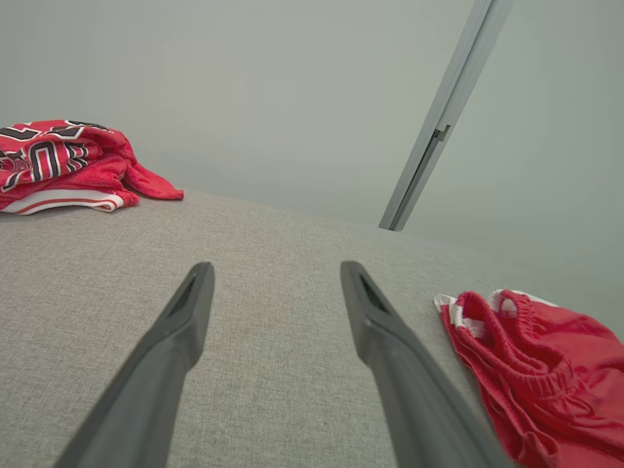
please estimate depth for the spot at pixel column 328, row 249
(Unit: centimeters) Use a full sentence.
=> In this image, the depth of the spot at pixel column 328, row 249 is roughly 35.8 cm.
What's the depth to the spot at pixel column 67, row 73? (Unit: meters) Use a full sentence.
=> Relative to the camera, the spot at pixel column 67, row 73 sits at a depth of 0.562 m.
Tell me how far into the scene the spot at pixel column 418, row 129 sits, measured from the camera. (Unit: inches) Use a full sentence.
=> The distance from the camera to the spot at pixel column 418, row 129 is 26.5 in.
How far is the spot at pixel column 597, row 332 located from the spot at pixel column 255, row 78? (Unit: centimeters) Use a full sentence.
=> A straight line from the spot at pixel column 597, row 332 to the spot at pixel column 255, row 78 would be 60.4 cm long.
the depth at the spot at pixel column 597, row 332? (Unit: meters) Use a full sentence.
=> The spot at pixel column 597, row 332 sits 0.279 m from the camera.
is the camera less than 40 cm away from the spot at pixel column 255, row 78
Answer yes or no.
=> No.
